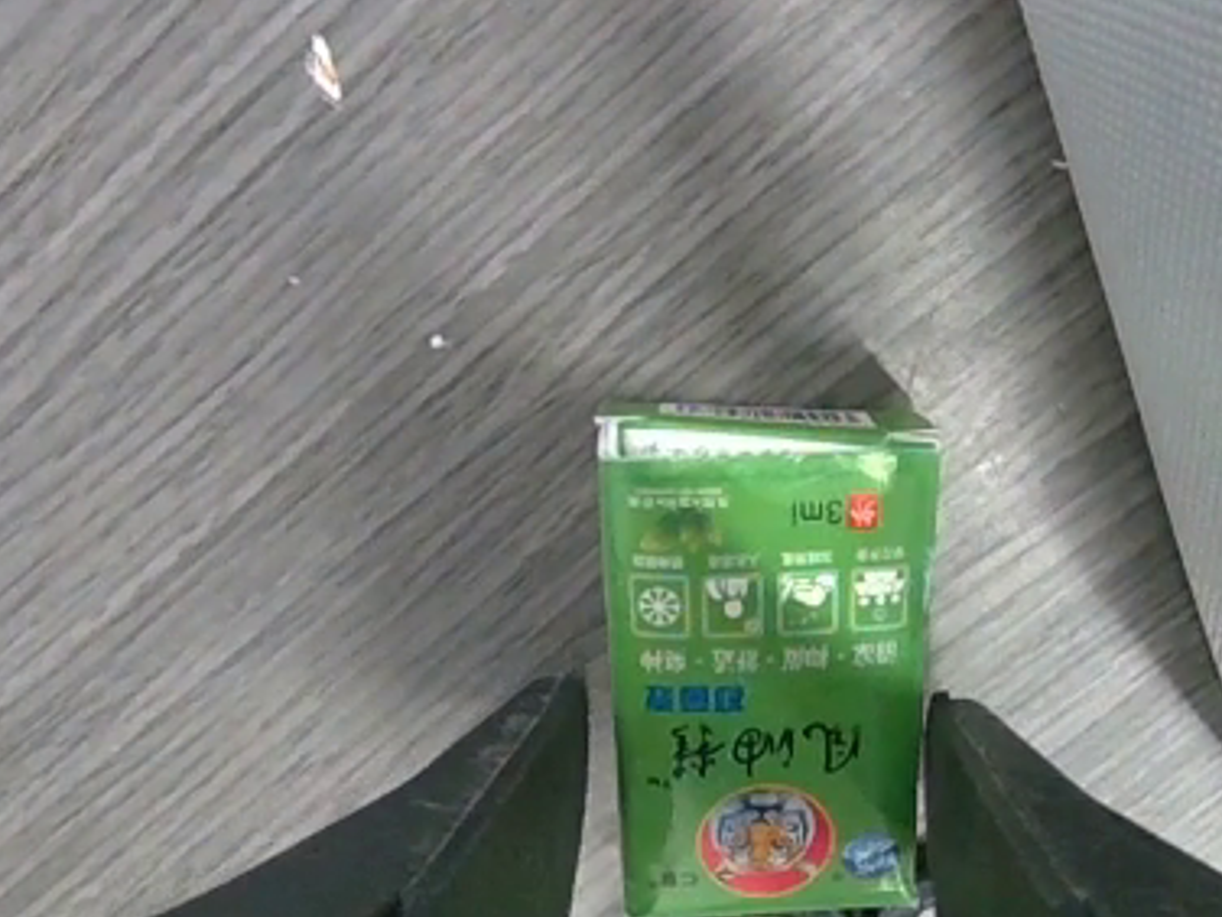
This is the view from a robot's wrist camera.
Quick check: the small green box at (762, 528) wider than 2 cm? yep
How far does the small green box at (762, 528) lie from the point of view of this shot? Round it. 13 cm
